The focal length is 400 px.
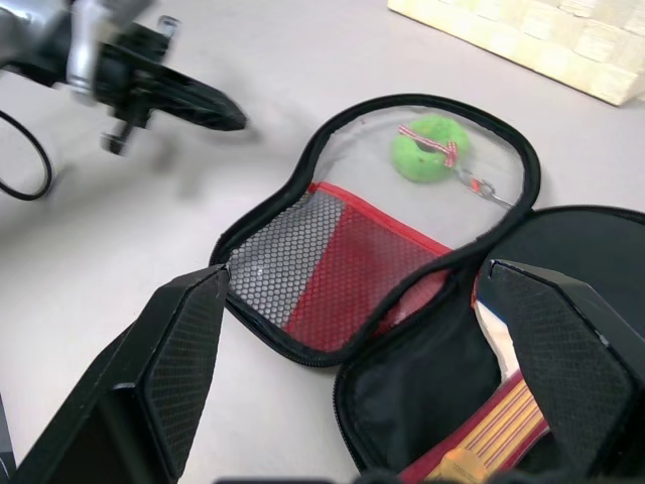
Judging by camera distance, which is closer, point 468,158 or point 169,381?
point 169,381

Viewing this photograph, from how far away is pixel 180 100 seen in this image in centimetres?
29.9

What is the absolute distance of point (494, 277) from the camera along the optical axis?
0.105 metres

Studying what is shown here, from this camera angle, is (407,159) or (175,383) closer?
(175,383)

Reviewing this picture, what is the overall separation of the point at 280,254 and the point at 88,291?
0.423ft

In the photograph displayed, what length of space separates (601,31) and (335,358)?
0.373 metres

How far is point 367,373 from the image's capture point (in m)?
0.218

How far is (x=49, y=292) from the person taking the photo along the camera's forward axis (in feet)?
0.850

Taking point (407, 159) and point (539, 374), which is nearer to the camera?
point (539, 374)

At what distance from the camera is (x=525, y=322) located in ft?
0.291

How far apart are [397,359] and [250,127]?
9.55 inches

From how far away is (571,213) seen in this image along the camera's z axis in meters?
0.282

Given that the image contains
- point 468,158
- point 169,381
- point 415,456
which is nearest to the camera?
point 169,381

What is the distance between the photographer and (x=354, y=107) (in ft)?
1.129

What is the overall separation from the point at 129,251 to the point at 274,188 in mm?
116

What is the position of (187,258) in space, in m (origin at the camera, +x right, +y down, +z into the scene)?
(-0.090, 0.012, 0.273)

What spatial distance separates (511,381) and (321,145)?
21.6 cm

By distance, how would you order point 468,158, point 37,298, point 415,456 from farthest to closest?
point 468,158 → point 37,298 → point 415,456

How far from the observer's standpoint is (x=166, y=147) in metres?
0.346

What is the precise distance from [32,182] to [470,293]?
348 mm

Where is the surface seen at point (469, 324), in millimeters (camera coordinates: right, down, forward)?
(89, 49, 234)

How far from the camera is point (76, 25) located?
0.259 metres

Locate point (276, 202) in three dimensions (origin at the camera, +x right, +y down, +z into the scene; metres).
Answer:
(-0.030, -0.029, 0.287)
